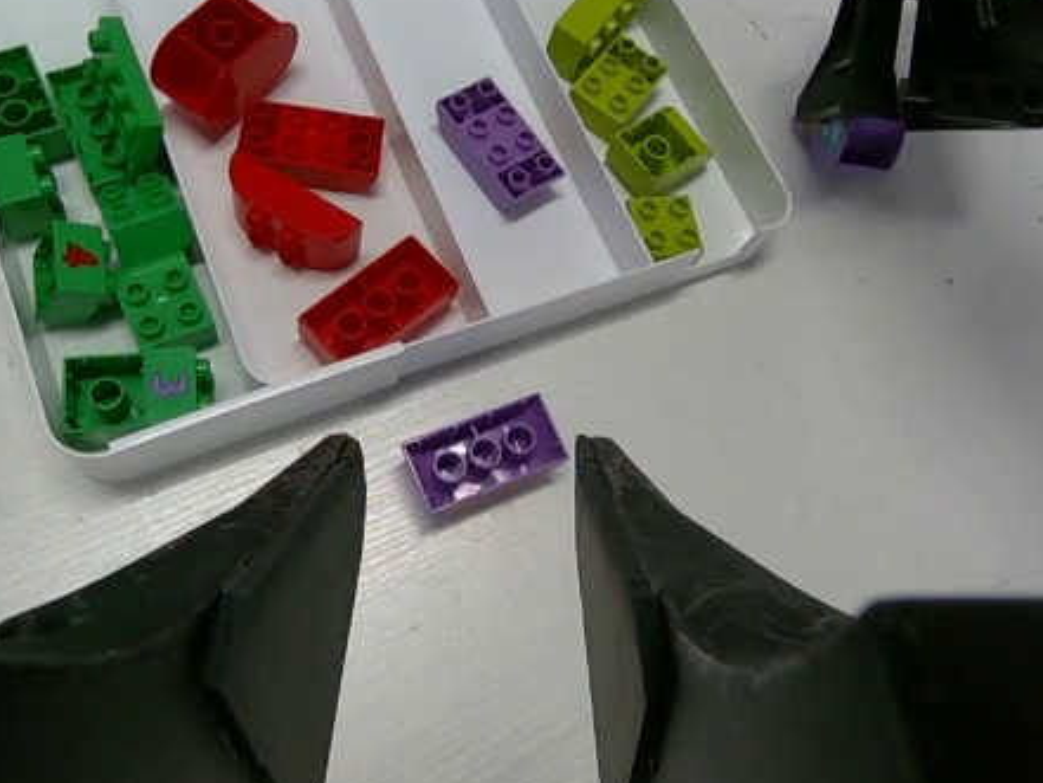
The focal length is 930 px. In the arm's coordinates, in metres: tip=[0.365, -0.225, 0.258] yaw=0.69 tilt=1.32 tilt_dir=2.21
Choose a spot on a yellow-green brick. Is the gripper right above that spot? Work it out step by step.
Yellow-green brick: at (604, 10)
Where the gripper would land: (367, 645)
Error right in the picture ≈ 0.094 m
Error up in the picture ≈ 0.304 m
Picture right, in the arm's axes = (cos(yaw), sin(yaw)) = (cos(0.69), sin(0.69)) = (0.771, 0.637)
Picture up, in the arm's axes = (-sin(yaw), cos(yaw)) = (-0.637, 0.771)
Move = error right × picture right + error up × picture up = 0.094 × (0.771, 0.637) + 0.304 × (-0.637, 0.771) = (-0.121, 0.294) m
Goal = tip + move = (0.365, -0.225) + (-0.121, 0.294) = (0.244, 0.069) m
Distance to move = √((-0.121)² + 0.294²) = 0.318 m
Lined up (within 0.02 m)? 0.318 ≥ 0.02, so no
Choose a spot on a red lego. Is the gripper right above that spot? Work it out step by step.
Red lego: at (405, 289)
Where the gripper would land: (367, 645)
Error right in the picture ≈ 0.006 m
Error up in the picture ≈ 0.150 m
Picture right, in the arm's axes = (cos(yaw), sin(yaw)) = (cos(0.69), sin(0.69)) = (0.771, 0.637)
Picture up, in the arm's axes = (-sin(yaw), cos(yaw)) = (-0.637, 0.771)
Move = error right × picture right + error up × picture up = 0.006 × (0.771, 0.637) + 0.150 × (-0.637, 0.771) = (-0.091, 0.119) m
Goal = tip + move = (0.365, -0.225) + (-0.091, 0.119) = (0.274, -0.106) m
Distance to move = √((-0.091)² + 0.119²) = 0.150 m
Lined up (within 0.02 m)? 0.150 ≥ 0.02, so no
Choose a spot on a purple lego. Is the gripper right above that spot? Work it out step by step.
Purple lego: at (488, 136)
Where the gripper would land: (367, 645)
Error right in the picture ≈ 0.039 m
Error up in the picture ≈ 0.228 m
Picture right, in the arm's axes = (cos(yaw), sin(yaw)) = (cos(0.69), sin(0.69)) = (0.771, 0.637)
Picture up, in the arm's axes = (-sin(yaw), cos(yaw)) = (-0.637, 0.771)
Move = error right × picture right + error up × picture up = 0.039 × (0.771, 0.637) + 0.228 × (-0.637, 0.771) = (-0.115, 0.201) m
Goal = tip + move = (0.365, -0.225) + (-0.115, 0.201) = (0.250, -0.024) m
Distance to move = √((-0.115)² + 0.201²) = 0.232 m
Lined up (within 0.02 m)? 0.232 ≥ 0.02, so no
